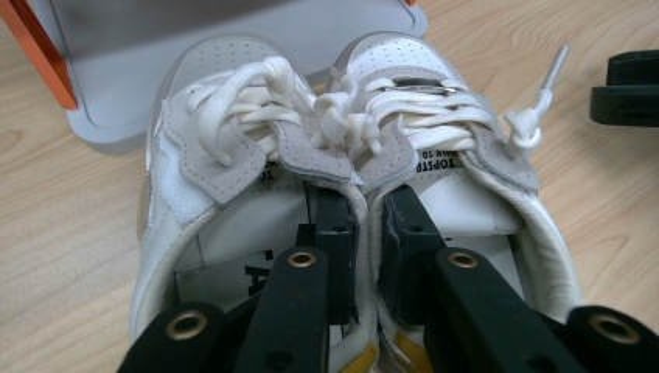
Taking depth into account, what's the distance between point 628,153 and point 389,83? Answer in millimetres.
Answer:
207
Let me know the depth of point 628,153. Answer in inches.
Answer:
9.1
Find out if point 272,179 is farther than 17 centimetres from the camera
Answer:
Nope
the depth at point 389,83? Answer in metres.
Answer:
0.133
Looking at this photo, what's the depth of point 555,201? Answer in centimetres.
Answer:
20.9
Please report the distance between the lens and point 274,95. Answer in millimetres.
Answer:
100
